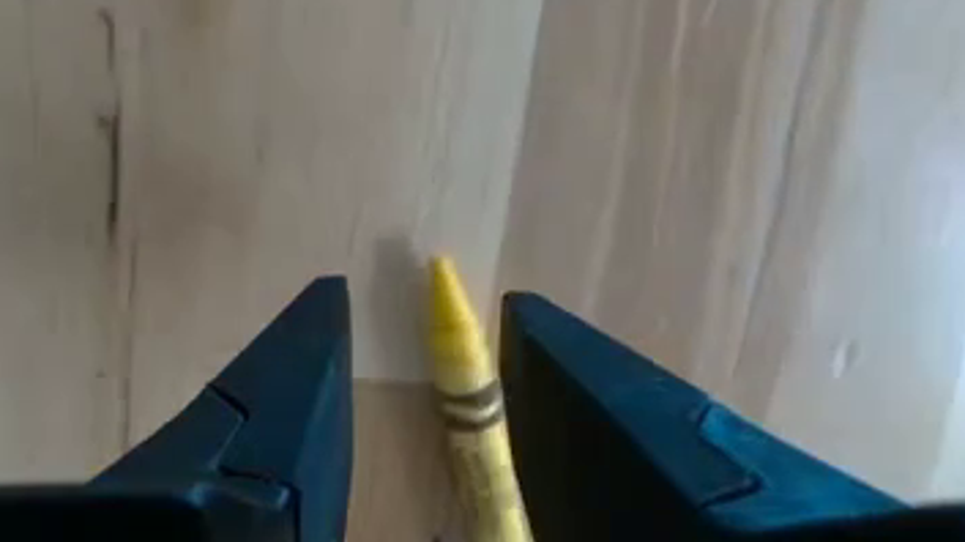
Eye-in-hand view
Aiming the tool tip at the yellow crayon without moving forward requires 0.5 cm to the right and 2.0 cm down.
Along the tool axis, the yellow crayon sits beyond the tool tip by 1.7 cm.
